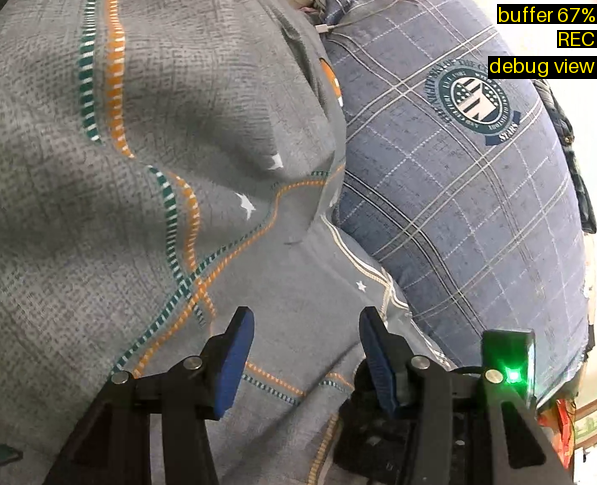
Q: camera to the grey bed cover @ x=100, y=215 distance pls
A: 5.7 centimeters
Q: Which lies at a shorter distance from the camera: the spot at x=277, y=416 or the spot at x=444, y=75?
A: The spot at x=277, y=416
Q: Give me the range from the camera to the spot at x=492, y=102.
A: 26.7 centimeters
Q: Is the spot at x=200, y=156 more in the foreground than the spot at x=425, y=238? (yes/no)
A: Yes
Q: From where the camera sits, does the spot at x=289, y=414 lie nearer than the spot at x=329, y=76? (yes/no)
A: Yes
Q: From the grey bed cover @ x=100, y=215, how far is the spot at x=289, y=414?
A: 16.8 centimeters
